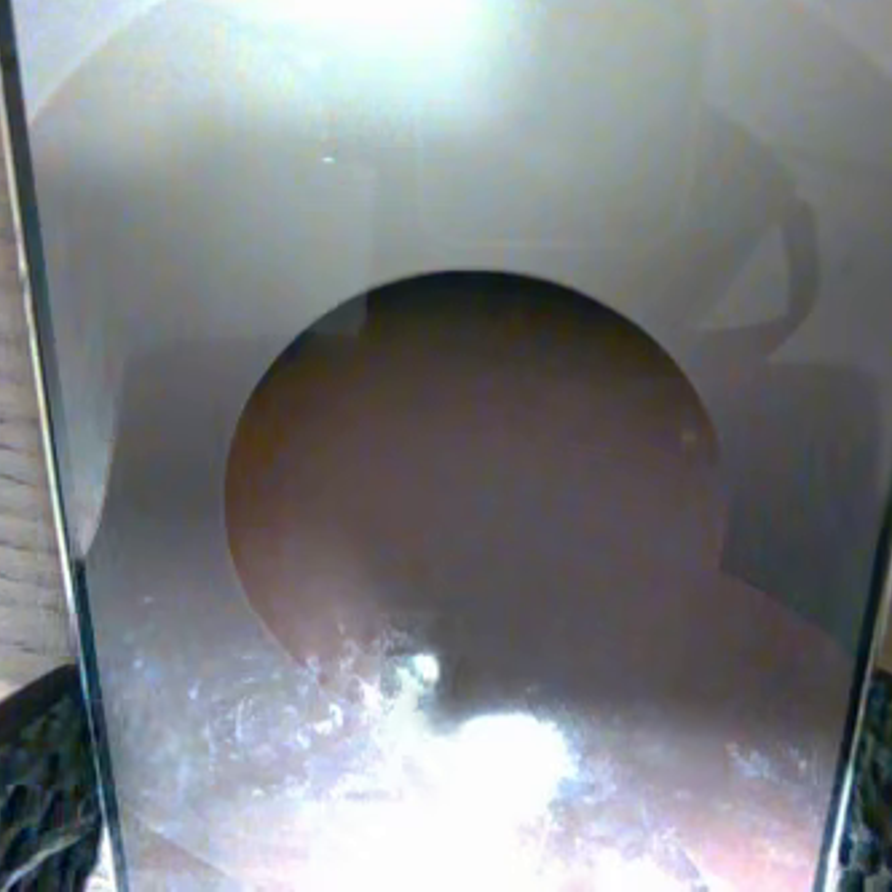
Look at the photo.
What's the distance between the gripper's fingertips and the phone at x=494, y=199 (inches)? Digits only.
2
